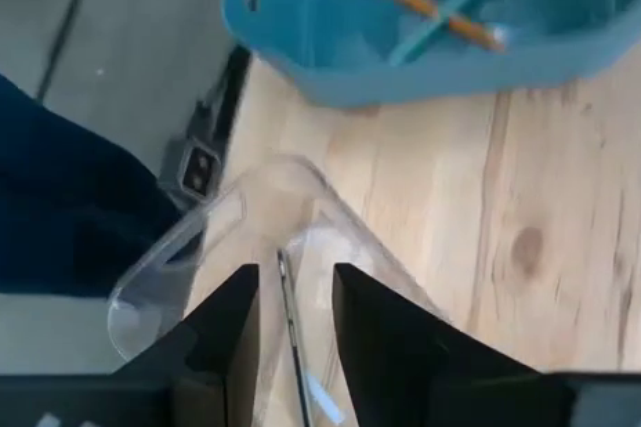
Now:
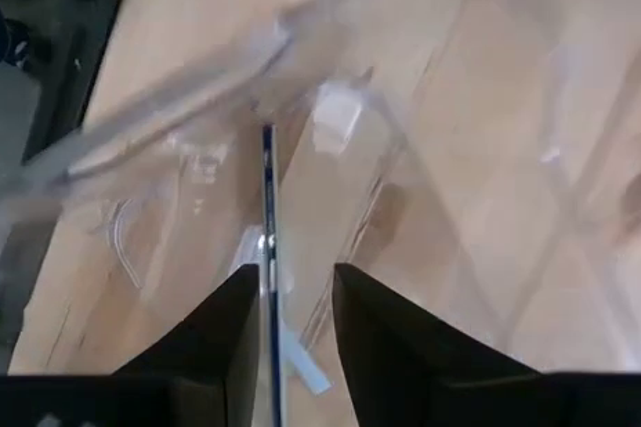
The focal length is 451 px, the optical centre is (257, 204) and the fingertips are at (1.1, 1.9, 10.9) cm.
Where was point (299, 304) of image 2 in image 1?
[315, 354]
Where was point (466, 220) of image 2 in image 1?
[415, 272]
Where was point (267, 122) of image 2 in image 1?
[279, 249]
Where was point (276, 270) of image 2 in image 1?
[297, 330]
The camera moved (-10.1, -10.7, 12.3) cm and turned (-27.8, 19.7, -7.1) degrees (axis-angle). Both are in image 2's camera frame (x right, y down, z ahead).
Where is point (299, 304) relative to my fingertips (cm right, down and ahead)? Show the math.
Same point in image 1: (315, 354)
Lens distortion: small
Without the rotation = (315, 354) rotated by (27.8, -19.7, 7.1) degrees = (151, 124)
Parallax in y = 124 − 304 = -180 px
Pixels from centre = 124 − 204 = -80 px
Depth = (focal length × move down − pixels from centre × move ahead) ÷ parallax = (451 × (-10.7) − (-80) × 12.3) ÷ (-180) = (-4825.7 − (-984)) ÷ (-180) = -3841.7 ÷ (-180) = 21.3 cm
Right of the camera = (x − centre x) × depth ÷ focal length = (299 − 257) × 21.3 ÷ 451 = 2.0 cm
Down from the camera = (y − centre y) × depth ÷ focal length = (304 − 204) × 21.3 ÷ 451 = 4.7 cm
Offset = (right, down, depth) − fingertips = (2.0, 4.7, 21.3) − (1.1, 1.9, 10.9) = (0.9, 2.8, 10.4) cm
Between the fingers? no
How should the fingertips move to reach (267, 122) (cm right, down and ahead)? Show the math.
Same point in image 1: (279, 249)
Lens distortion: small
Without the rotation = (279, 249) rotated by (27.8, -19.7, 7.1) degrees = (121, 8)
Parallax in x = 121 − 267 = -146 px
Pixels from centre = 121 − 257 = -136 px
Depth = (focal length × move right − pixels from centre × move ahead) ÷ parallax = (451 × (-10.1) − (-136) × 12.3) ÷ (-146) = (-4555.1 − (-1672.8)) ÷ (-146) = -2882.3 ÷ (-146) = 19.7 cm
Right of the camera = (x − centre x) × depth ÷ focal length = (267 − 257) × 19.7 ÷ 451 = 0.4 cm
Down from the camera = (y − centre y) × depth ÷ focal length = (122 − 204) × 19.7 ÷ 451 = -3.6 cm
Offset = (right, down, depth) − fingertips = (0.4, -3.6, 19.7) − (1.1, 1.9, 10.9) = (-0.7, -5.5, 8.8) cm
Between the fingers? no
